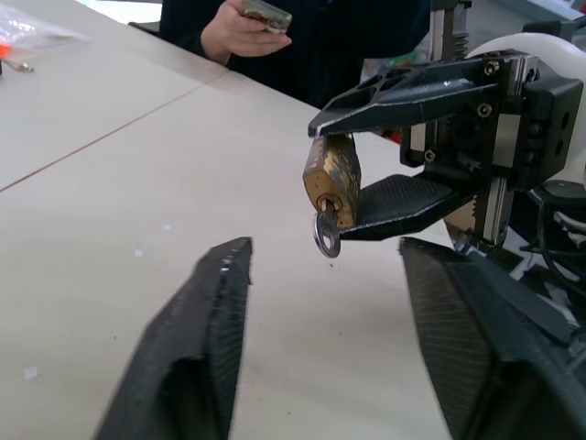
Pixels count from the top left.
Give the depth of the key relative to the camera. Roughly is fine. about 10cm
